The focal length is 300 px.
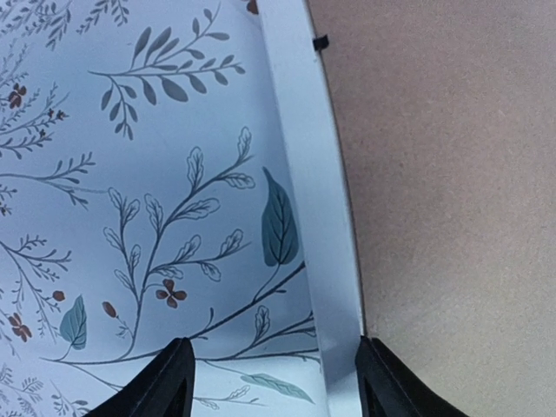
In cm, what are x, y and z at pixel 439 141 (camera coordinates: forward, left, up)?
(10.1, -6.3, 2.4)

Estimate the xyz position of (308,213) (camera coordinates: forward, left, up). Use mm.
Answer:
(100, -11, -3)

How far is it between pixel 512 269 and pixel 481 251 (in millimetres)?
24

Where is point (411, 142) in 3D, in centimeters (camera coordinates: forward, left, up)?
(10.1, -5.1, 2.3)

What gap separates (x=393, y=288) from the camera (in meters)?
0.105

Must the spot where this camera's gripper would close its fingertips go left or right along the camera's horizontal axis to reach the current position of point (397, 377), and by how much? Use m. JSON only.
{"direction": "right", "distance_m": 0.032}

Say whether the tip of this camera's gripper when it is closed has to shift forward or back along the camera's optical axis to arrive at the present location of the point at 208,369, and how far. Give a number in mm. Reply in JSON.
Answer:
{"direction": "forward", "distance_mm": 18}

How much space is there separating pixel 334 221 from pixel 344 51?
63 mm

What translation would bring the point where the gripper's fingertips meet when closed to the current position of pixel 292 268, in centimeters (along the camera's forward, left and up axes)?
(1.3, -0.6, 2.8)

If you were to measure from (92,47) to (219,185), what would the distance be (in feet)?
0.286

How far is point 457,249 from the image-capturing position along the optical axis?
104 millimetres

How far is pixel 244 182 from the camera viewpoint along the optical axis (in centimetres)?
10.5

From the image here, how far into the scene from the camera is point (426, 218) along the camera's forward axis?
0.336 feet

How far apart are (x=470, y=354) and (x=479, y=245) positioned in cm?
5.4

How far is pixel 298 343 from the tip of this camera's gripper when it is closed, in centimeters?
1.9

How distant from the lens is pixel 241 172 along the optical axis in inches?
4.11

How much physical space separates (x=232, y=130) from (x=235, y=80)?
0.019 meters

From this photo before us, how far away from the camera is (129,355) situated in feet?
0.369

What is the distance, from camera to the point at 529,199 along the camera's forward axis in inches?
4.00

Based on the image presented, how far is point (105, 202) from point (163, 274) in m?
0.038

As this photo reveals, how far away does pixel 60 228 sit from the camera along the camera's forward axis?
108mm

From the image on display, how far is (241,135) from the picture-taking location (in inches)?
4.06
